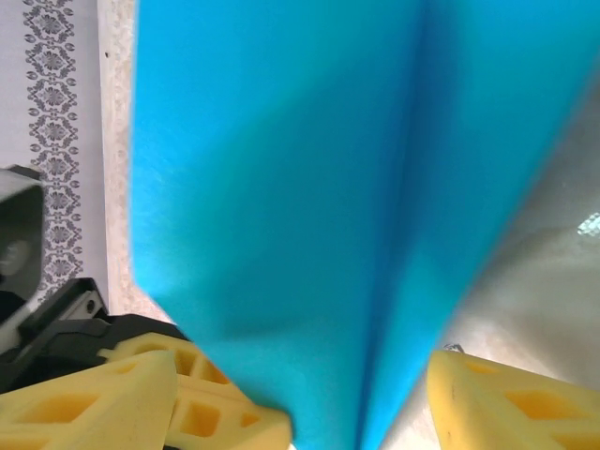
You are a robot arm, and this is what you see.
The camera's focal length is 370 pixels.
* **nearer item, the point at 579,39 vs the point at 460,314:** point at 579,39
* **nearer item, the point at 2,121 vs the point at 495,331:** point at 495,331
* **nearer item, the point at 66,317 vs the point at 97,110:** point at 66,317
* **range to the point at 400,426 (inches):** 5.3
